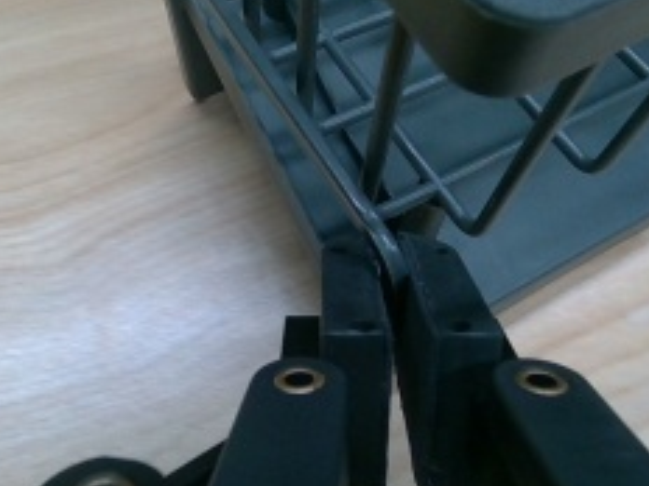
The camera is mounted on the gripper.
Prompt: what is distance of the point at 415,196 to the camera
Report lengths in inches. Roughly is fine. Return JSON.
Response: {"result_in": 4}

Prompt: How far does the camera sit from the point at 560,188 (inches)? Roughly is fine. Return JSON.
Response: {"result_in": 6}

Prompt: Need depth of the point at 88,411 from the camera. Report lengths in inches. Roughly is fine. Return JSON.
Response: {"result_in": 5}

Prompt: Would you say the point at 423,448 is behind the point at 476,143, depth-wise, from the camera's view? Return JSON.
Response: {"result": false}

Prompt: What's the distance from my viewpoint to the point at 60,143 (inches)? Roughly is fine. Return JSON.
Response: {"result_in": 6}

Prompt: Determine the distance from the point at 560,188 to the point at 88,411. Report lengths in inches. Roughly is fine. Return JSON.
Response: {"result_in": 5}

